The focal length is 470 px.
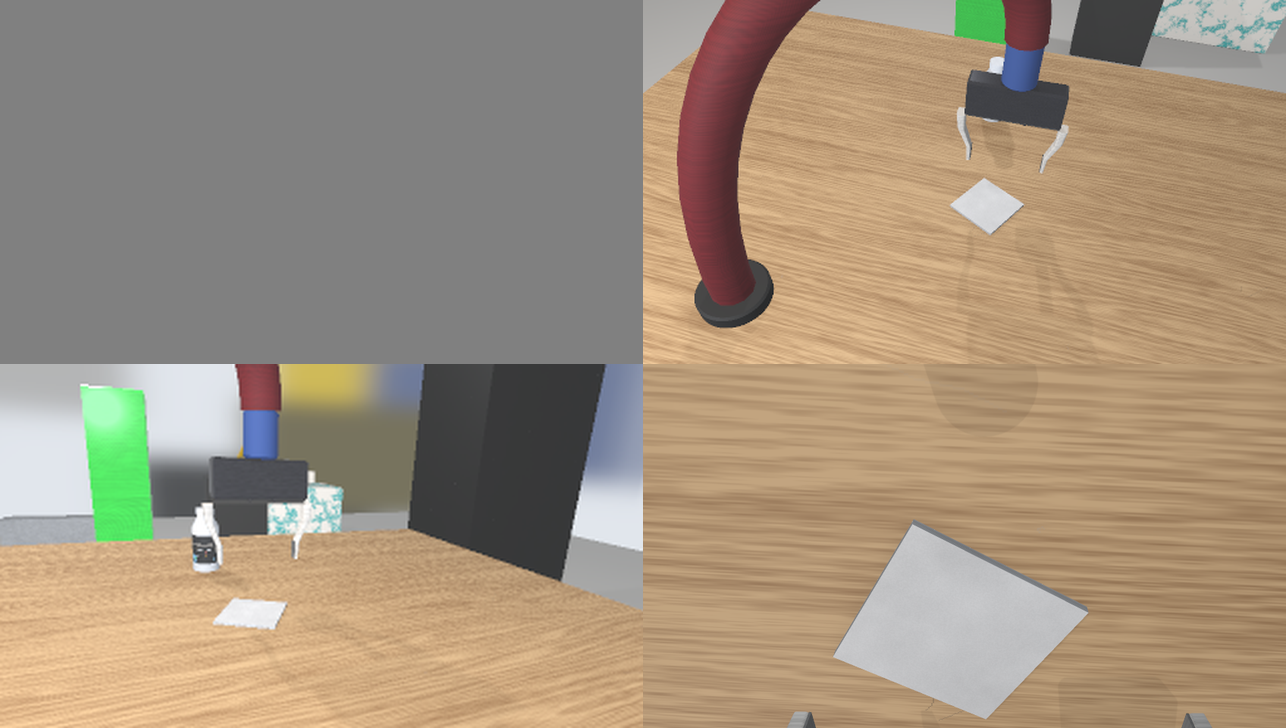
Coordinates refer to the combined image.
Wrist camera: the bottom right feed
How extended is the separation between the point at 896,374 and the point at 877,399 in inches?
0.42

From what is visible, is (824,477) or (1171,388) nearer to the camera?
(1171,388)

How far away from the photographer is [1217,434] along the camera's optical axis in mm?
155

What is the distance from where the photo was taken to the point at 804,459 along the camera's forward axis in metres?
0.166

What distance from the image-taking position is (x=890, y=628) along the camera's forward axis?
0.202 meters

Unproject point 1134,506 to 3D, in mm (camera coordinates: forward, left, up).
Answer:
(171, -62, 14)

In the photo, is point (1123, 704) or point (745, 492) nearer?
point (745, 492)

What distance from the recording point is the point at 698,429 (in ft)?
0.528

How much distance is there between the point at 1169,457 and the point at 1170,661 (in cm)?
9.9

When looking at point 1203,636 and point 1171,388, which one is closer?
point 1171,388

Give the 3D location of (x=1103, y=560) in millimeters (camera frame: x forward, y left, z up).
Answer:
(184, -54, -6)

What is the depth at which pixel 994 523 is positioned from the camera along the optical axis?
0.177 metres

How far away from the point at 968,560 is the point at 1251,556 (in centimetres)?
10.8

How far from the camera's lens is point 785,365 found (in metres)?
0.148

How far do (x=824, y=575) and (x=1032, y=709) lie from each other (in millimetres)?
121

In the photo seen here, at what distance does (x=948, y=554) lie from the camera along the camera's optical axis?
0.180 m

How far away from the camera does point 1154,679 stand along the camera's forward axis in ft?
0.717
